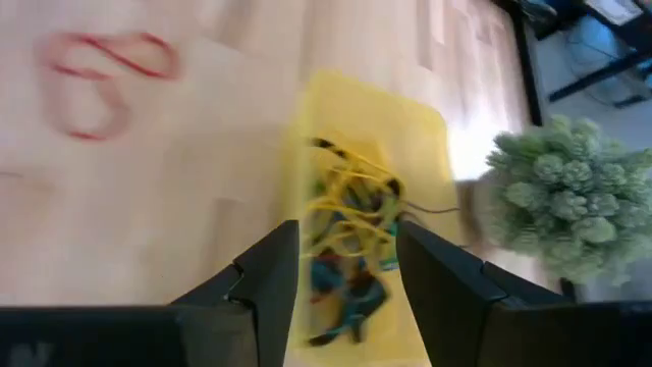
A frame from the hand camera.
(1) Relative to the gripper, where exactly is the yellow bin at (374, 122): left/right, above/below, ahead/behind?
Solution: 30 mm right; 5 mm up; 177 mm forward
